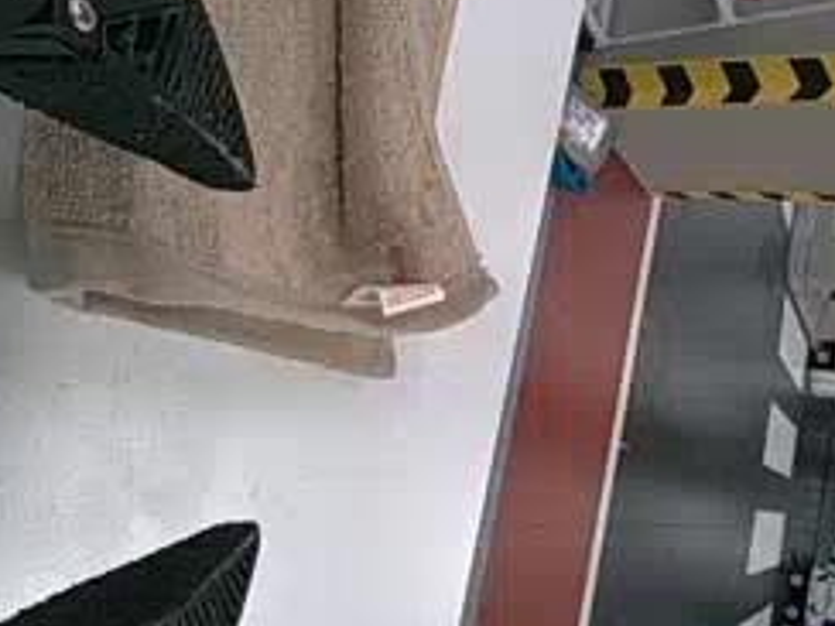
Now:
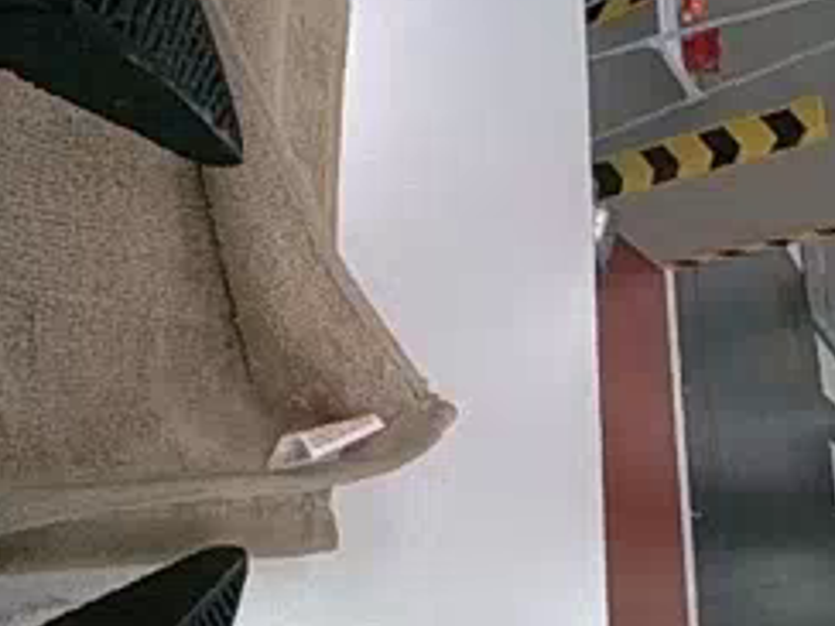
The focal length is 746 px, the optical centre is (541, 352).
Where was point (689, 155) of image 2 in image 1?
[706, 83]
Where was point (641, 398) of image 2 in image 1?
[598, 320]
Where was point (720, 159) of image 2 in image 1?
[736, 95]
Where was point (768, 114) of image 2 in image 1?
[797, 59]
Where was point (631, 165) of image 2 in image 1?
[644, 80]
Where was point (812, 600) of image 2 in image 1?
[716, 544]
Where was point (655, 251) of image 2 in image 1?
[648, 177]
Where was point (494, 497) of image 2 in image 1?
[350, 437]
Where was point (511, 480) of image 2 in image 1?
[378, 419]
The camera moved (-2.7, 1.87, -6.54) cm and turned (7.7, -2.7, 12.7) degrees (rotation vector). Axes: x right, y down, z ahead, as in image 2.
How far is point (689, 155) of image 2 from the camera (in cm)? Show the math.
Match in image 1: (706, 83)
Lens distortion: small
Without the rotation = (706, 83) rotated by (-7.7, 2.7, -12.7) degrees = (685, 157)
Disparity in x = 685 - 689 = -4 px, too small to triangulate
Depth ≈ 226.0 cm
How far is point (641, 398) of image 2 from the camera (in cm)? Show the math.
Match in image 1: (598, 320)
Lens distortion: small
Without the rotation = (598, 320) rotated by (-7.7, 2.7, -12.7) degrees = (636, 404)
Disparity in y = 404 - 398 = 6 px, too small to triangulate
Depth ≈ 279.4 cm
